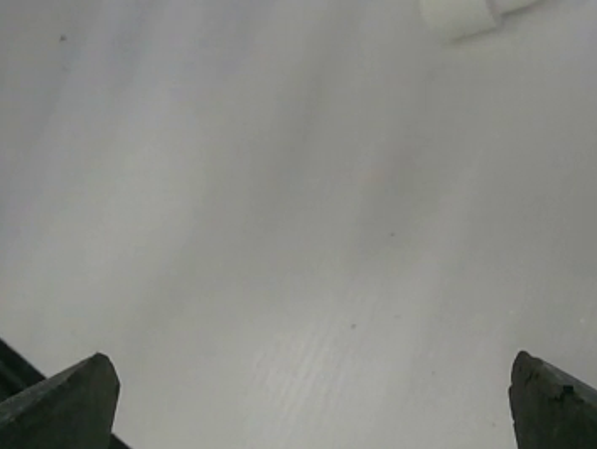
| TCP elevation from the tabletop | 6.6 inches |
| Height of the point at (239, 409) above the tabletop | 0.0 inches |
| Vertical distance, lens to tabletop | 11.6 inches |
